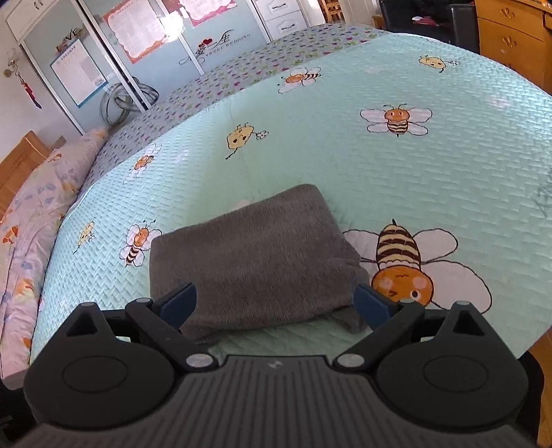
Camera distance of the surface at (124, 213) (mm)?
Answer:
The surface at (124, 213) sits about 611 millimeters away.
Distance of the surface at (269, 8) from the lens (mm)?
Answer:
Estimated at 1718 millimeters.
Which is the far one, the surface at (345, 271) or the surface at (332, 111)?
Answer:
The surface at (332, 111) is the farther one.
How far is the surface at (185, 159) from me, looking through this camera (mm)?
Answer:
Roughly 642 millimeters.
